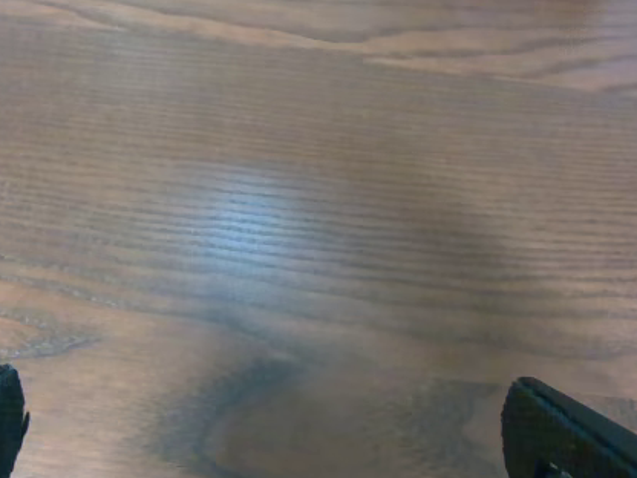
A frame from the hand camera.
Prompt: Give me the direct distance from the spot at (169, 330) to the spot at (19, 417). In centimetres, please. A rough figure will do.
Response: roughly 10 cm

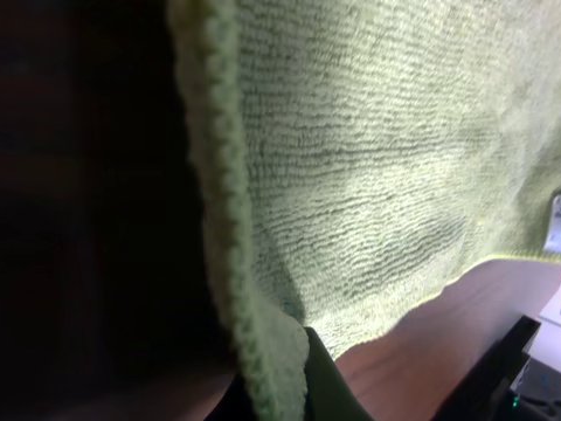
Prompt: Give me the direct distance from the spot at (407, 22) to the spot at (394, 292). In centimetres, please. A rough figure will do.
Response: roughly 9 cm

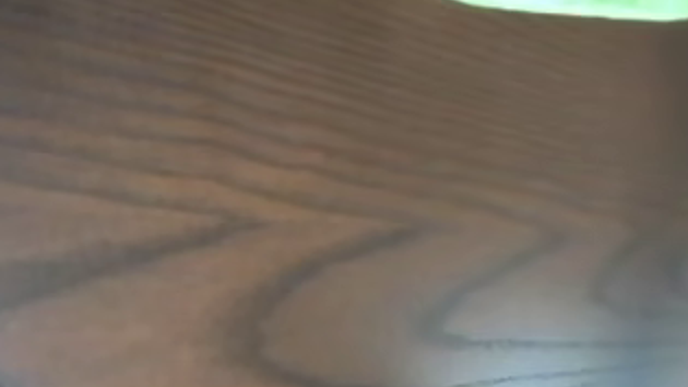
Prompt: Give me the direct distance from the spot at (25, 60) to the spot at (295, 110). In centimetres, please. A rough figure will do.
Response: roughly 9 cm

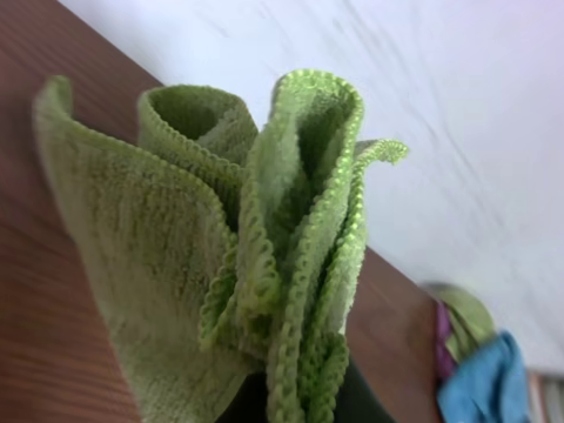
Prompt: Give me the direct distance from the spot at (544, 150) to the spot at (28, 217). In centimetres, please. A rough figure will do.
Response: roughly 46 cm

